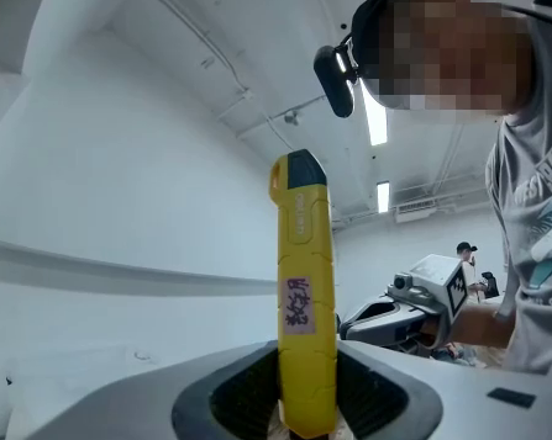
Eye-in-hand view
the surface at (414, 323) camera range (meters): 0.15
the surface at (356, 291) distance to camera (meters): 3.95
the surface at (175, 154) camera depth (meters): 1.28
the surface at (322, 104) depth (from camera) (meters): 1.88
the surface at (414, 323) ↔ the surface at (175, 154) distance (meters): 1.54
